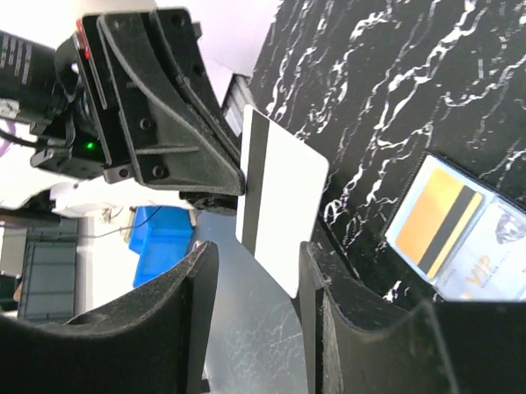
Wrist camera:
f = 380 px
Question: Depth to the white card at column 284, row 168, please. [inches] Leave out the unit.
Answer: 6

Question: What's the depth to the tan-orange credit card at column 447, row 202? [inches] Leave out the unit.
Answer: 13

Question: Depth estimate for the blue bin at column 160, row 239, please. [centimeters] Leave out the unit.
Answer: 93

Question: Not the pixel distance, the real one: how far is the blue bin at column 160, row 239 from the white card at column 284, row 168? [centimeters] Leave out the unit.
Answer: 83

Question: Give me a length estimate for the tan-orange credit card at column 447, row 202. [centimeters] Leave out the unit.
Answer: 8

